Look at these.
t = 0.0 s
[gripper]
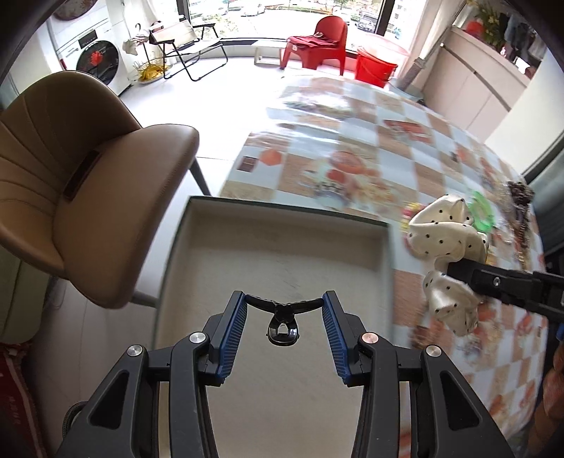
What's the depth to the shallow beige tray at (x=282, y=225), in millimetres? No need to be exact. 223 millimeters
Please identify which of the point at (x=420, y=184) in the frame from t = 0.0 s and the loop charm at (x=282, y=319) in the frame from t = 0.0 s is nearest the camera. The loop charm at (x=282, y=319) in the frame from t = 0.0 s
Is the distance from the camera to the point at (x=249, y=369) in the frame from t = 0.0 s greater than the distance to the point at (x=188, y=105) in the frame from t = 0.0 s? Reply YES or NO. NO
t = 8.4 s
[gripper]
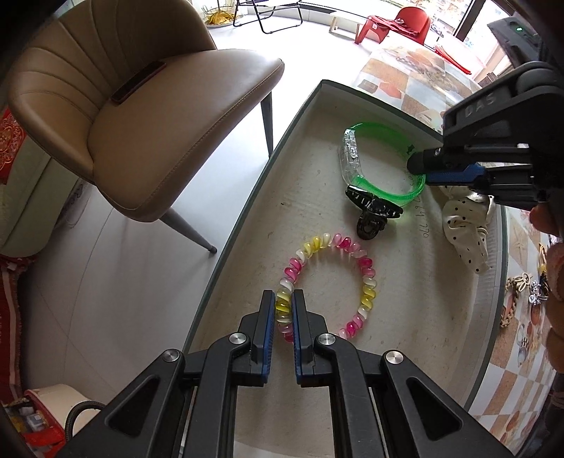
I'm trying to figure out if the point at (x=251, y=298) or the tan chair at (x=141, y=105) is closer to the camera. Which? The point at (x=251, y=298)
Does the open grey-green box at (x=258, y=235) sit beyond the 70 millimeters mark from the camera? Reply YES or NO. YES
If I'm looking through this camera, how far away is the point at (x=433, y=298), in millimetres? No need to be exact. 135 millimeters
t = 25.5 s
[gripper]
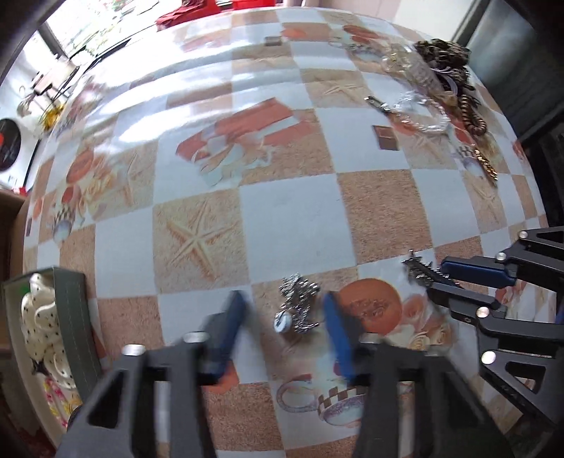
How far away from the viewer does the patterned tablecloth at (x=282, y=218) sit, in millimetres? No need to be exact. 136 millimeters
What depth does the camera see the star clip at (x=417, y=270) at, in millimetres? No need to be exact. 130 millimeters
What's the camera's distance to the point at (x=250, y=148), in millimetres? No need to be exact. 145 millimeters
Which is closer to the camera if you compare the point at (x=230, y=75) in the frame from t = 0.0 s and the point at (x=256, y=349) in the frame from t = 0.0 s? The point at (x=256, y=349) in the frame from t = 0.0 s
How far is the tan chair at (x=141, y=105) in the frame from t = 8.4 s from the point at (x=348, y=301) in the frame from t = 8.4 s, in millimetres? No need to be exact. 525 millimeters
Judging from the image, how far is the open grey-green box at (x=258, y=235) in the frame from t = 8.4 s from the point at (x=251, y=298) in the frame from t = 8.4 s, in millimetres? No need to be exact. 41 millimeters
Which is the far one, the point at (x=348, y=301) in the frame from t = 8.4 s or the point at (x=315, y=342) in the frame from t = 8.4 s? The point at (x=348, y=301) in the frame from t = 8.4 s
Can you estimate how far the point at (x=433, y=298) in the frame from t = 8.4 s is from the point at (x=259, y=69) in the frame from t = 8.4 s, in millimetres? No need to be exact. 509 millimeters
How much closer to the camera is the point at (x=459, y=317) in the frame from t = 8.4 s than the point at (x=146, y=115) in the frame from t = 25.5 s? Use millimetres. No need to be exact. 22 millimeters
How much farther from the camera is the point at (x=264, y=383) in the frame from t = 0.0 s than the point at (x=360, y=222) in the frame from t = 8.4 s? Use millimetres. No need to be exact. 35 millimeters
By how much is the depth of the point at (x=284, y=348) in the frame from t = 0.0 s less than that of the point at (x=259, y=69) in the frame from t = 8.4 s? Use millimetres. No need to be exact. 180 millimeters
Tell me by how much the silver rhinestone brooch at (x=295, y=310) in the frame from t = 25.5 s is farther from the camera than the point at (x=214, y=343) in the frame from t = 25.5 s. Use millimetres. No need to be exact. 49 millimeters
